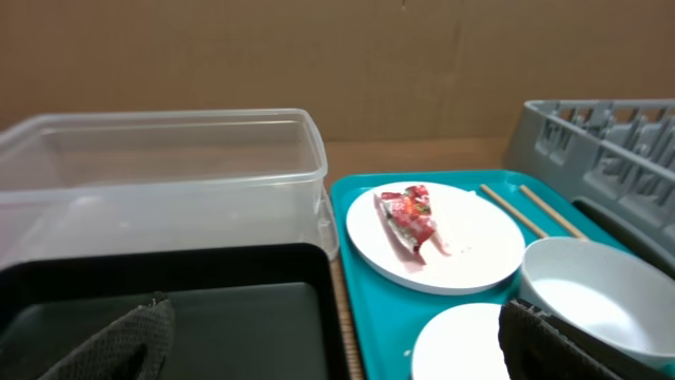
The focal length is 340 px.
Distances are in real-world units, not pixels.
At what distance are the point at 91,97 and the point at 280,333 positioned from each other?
1.654 ft

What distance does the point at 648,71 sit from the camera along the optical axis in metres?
0.66

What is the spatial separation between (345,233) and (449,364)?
7.23 inches

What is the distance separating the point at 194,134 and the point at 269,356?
0.967 feet

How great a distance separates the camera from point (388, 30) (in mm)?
545

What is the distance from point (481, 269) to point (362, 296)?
0.12m

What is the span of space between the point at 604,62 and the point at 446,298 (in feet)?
2.01

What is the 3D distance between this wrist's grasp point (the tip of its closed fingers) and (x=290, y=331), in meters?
0.20

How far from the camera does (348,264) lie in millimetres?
328

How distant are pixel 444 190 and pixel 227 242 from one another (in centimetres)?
27.4

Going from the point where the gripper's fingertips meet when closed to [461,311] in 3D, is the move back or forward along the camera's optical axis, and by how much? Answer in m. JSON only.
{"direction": "forward", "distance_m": 0.146}

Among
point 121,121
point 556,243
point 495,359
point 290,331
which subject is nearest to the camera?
point 495,359

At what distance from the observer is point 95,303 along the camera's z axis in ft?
0.96

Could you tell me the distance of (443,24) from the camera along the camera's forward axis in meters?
0.55

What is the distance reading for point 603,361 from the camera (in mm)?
62

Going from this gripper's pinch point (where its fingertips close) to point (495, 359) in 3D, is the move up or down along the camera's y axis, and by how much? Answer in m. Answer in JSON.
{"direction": "down", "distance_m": 0.080}

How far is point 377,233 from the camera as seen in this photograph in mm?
378

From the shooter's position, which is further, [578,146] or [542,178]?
[542,178]

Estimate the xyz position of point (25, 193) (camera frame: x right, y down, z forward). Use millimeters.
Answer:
(-236, 2, 255)

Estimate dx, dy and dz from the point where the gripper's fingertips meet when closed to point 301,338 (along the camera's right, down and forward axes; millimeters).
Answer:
(-29, 83, 176)

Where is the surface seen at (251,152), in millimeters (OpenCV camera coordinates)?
(-117, -51, 456)

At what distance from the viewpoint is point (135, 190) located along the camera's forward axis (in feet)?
0.87

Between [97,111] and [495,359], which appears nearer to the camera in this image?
[495,359]

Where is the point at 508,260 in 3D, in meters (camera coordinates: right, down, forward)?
(0.169, 0.069, 0.340)

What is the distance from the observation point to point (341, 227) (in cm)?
37.9

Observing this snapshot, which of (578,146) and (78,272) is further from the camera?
(578,146)

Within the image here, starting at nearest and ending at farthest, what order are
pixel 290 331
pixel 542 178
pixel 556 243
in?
pixel 290 331 < pixel 556 243 < pixel 542 178
